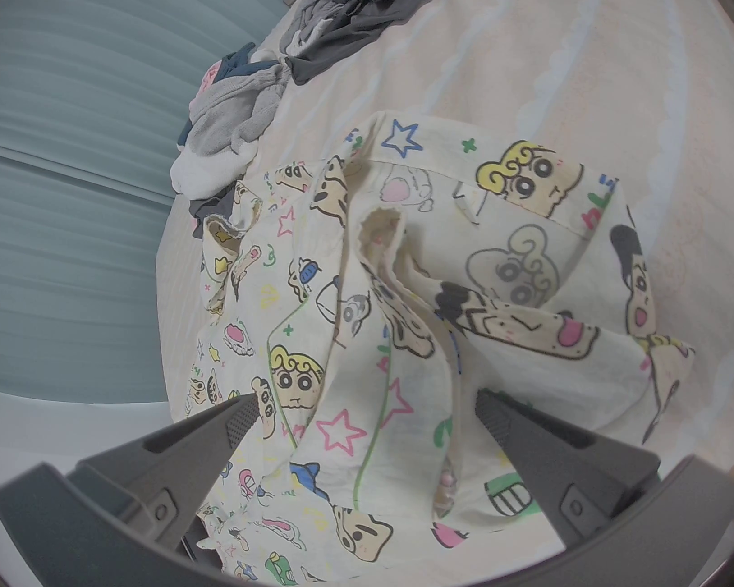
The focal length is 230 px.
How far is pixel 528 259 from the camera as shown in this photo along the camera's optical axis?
9.2 cm

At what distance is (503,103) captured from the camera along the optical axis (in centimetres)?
10.3

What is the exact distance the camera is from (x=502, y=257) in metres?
0.097

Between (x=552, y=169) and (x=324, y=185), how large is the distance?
0.405ft

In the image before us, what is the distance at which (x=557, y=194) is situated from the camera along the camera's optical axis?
8.1 cm

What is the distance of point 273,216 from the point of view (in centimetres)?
20.3

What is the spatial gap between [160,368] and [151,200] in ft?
4.166

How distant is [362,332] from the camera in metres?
0.134

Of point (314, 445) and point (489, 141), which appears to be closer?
point (489, 141)

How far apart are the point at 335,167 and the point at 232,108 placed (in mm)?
317

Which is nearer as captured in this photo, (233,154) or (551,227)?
(551,227)

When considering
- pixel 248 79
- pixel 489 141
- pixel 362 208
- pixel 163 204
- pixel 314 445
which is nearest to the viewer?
pixel 489 141

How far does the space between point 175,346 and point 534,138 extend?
0.671 metres

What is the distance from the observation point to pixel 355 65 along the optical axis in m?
0.190

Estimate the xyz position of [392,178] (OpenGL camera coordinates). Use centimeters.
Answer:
(1.7, 7.5, -14.3)

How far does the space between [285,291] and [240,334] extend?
7.0cm

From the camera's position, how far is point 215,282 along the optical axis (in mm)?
232

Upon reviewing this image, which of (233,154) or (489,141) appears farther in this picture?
(233,154)

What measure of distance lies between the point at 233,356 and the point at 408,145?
244 millimetres

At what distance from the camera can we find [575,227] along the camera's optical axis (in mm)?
80

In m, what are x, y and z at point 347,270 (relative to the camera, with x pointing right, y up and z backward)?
(-0.012, 0.015, -0.152)

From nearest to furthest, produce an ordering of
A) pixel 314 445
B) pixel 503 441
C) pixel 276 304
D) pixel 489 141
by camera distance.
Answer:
pixel 503 441 < pixel 489 141 < pixel 314 445 < pixel 276 304

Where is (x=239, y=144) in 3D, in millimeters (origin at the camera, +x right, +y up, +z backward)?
(-186, 214, -274)
